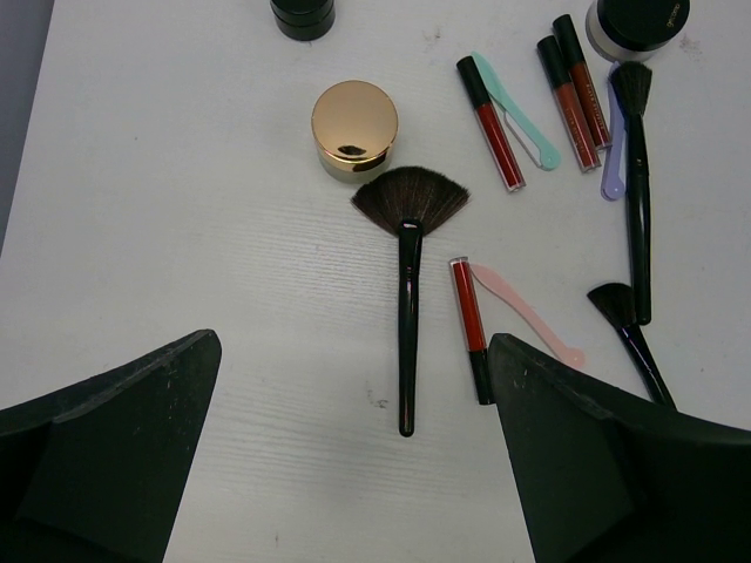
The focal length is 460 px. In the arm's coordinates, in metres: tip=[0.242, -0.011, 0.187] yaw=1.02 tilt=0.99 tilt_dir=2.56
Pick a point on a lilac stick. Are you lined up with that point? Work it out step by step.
Lilac stick: at (613, 154)
Where the gripper would land if lowered vertically: (353, 341)
Gap right in the picture ≈ 0.188 m
Gap up in the picture ≈ 0.135 m
Picture right, in the arm's axes = (cos(yaw), sin(yaw)) = (cos(1.02), sin(1.02)) = (0.523, 0.852)
Picture up, in the arm's axes = (-sin(yaw), cos(yaw)) = (-0.852, 0.523)
Move = gap right × picture right + gap up × picture up = 0.188 × (0.523, 0.852) + 0.135 × (-0.852, 0.523) = (-0.017, 0.231) m
New position = tip + move = (0.242, -0.011) + (-0.017, 0.231) = (0.225, 0.220) m
Length of the move = √((-0.017)² + 0.231²) = 0.232 m
Lined up (within 0.02 m)? 0.232 ≥ 0.02, so no
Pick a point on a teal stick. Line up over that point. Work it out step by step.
Teal stick: at (518, 112)
Where the gripper would land if lowered vertically: (353, 341)
Gap right in the picture ≈ 0.120 m
Gap up in the picture ≈ 0.168 m
Picture right, in the arm's axes = (cos(yaw), sin(yaw)) = (cos(1.02), sin(1.02)) = (0.523, 0.852)
Picture up, in the arm's axes = (-sin(yaw), cos(yaw)) = (-0.852, 0.523)
Move = gap right × picture right + gap up × picture up = 0.120 × (0.523, 0.852) + 0.168 × (-0.852, 0.523) = (-0.080, 0.190) m
New position = tip + move = (0.242, -0.011) + (-0.080, 0.190) = (0.162, 0.179) m
Length of the move = √((-0.080)² + 0.190²) = 0.206 m
Lined up already (within 0.02 m)? 0.206 ≥ 0.02, so no
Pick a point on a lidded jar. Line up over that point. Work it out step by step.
Lidded jar: at (634, 24)
Where the gripper would land if lowered vertically: (353, 341)
Gap right in the picture ≈ 0.195 m
Gap up in the picture ≈ 0.221 m
Picture right, in the arm's axes = (cos(yaw), sin(yaw)) = (cos(1.02), sin(1.02)) = (0.523, 0.852)
Picture up, in the arm's axes = (-sin(yaw), cos(yaw)) = (-0.852, 0.523)
Move = gap right × picture right + gap up × picture up = 0.195 × (0.523, 0.852) + 0.221 × (-0.852, 0.523) = (-0.086, 0.282) m
New position = tip + move = (0.242, -0.011) + (-0.086, 0.282) = (0.156, 0.271) m
Length of the move = √((-0.086)² + 0.282²) = 0.295 m
Lined up already (within 0.02 m)? 0.295 ≥ 0.02, so no
